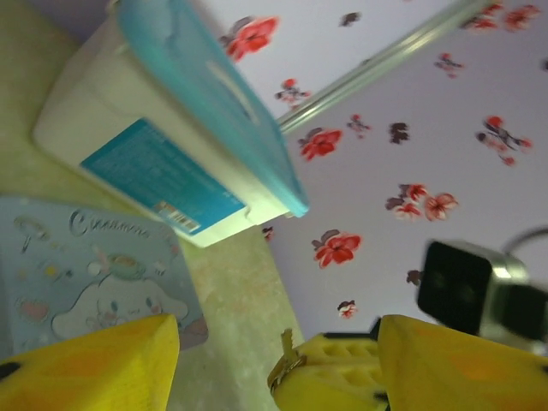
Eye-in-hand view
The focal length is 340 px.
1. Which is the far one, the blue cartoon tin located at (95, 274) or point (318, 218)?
Point (318, 218) is farther.
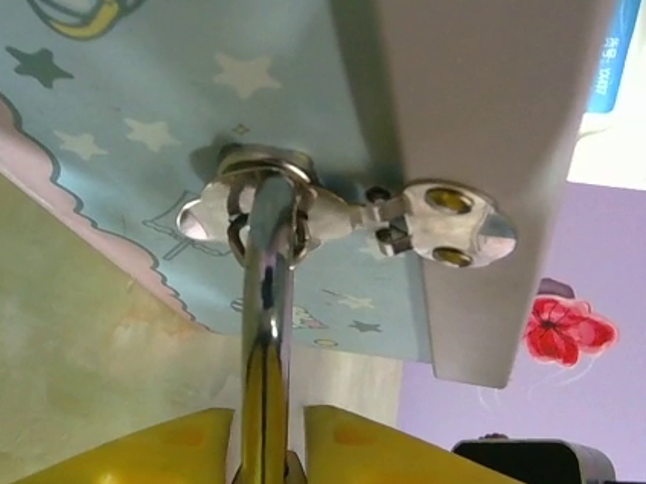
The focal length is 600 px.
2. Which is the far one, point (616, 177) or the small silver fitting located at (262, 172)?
Point (616, 177) is farther.
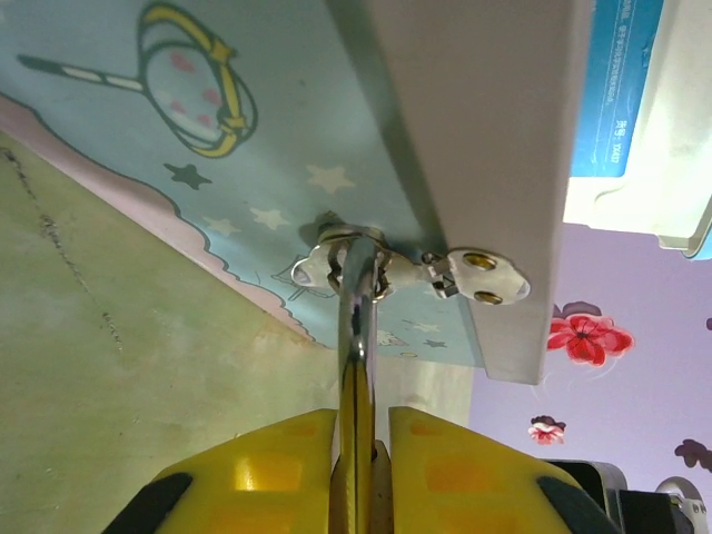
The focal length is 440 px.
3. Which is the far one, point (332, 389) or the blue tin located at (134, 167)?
Point (332, 389) is farther.
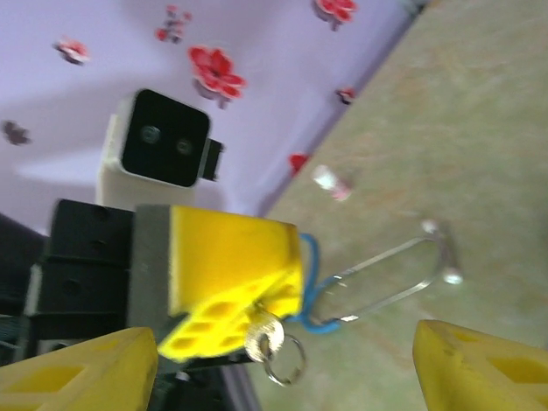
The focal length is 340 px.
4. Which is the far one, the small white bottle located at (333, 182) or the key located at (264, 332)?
The small white bottle is farther.
